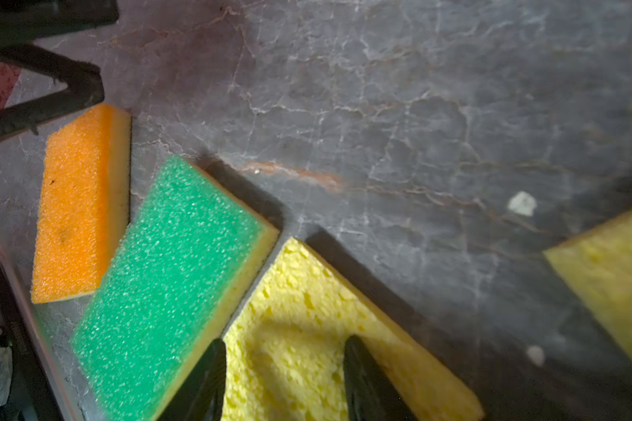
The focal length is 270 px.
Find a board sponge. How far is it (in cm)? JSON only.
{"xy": [197, 243], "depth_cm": 12.1}
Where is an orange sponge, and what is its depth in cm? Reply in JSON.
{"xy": [84, 189], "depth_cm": 17.0}
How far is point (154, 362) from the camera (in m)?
0.119
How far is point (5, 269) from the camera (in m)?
0.242
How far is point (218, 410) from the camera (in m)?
0.084
